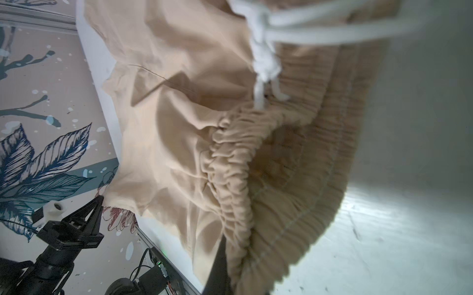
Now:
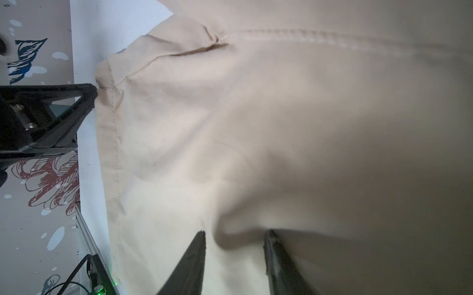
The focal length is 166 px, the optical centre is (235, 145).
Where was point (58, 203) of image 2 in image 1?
[124, 226]
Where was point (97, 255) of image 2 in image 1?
[154, 247]
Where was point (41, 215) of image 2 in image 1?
[116, 236]
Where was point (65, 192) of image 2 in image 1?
[126, 217]
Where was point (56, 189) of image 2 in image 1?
[120, 216]
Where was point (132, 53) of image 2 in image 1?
[129, 114]
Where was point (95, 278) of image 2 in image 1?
[156, 260]
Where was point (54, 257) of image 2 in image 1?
[131, 264]
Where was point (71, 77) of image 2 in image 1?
[110, 140]
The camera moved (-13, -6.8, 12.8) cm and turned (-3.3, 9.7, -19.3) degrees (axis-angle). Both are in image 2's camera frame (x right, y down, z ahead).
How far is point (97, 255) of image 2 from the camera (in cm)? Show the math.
In image 1: (154, 247)
Lens distortion: small, but non-square pixels can throw off triangulation
Estimated depth: about 36.8 cm
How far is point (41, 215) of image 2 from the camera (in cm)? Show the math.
In image 1: (116, 236)
Lens distortion: small, but non-square pixels can throw off triangulation
Estimated depth: about 45.1 cm
